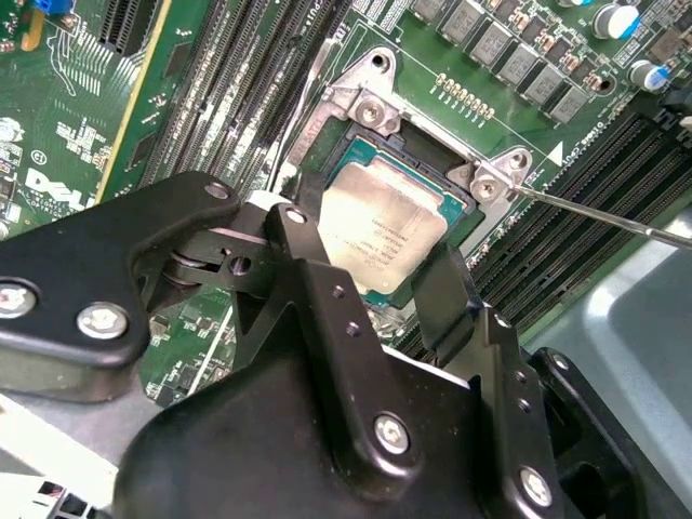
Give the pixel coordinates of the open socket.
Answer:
(373,108)

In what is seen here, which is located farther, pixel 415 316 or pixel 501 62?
pixel 415 316

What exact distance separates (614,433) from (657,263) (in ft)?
0.299

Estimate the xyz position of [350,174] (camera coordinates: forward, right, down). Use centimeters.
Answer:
(13.9, 0.2, -2.7)

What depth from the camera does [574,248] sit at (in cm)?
15.8

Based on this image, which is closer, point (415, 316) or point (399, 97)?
point (399, 97)

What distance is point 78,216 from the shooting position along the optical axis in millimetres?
75

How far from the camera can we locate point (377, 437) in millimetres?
60

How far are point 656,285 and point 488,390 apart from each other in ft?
0.353

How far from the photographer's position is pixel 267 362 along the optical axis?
72 millimetres

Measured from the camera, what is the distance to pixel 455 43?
12.2 cm

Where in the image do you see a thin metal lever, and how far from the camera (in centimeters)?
[606, 216], 10.7 centimeters

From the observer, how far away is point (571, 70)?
12.7 centimetres

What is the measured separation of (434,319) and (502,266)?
1.79 inches

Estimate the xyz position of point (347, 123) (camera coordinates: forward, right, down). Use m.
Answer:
(0.138, 0.001, -0.043)

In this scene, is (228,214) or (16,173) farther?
(16,173)

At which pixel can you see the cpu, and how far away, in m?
[384,227], 0.148 m

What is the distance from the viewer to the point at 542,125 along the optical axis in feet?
0.447

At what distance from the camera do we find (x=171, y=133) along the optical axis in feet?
0.451

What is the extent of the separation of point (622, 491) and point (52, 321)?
0.104m
